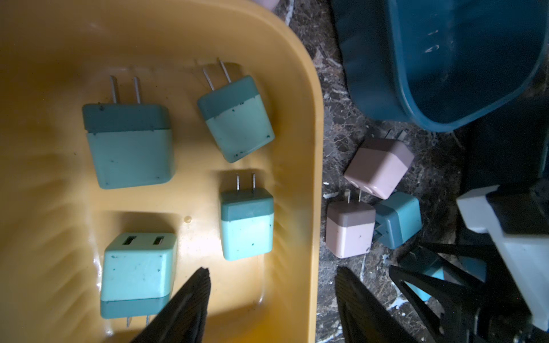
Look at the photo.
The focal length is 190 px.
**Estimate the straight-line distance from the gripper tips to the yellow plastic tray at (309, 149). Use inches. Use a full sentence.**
Distance from the claw tips to the yellow plastic tray is estimated at 2.7 inches.

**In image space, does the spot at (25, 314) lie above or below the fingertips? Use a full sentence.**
In the photo, the spot at (25, 314) is below the fingertips.

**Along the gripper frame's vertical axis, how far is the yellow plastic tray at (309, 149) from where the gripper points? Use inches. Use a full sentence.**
In the gripper frame, the vertical correction needed to align with the yellow plastic tray at (309, 149) is 1.8 inches up.

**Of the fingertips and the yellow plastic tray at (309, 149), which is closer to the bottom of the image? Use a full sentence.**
The fingertips are nearer the bottom of the image than the yellow plastic tray at (309, 149).

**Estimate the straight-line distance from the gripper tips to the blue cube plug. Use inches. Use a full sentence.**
Distance from the claw tips to the blue cube plug is estimated at 6.3 inches.

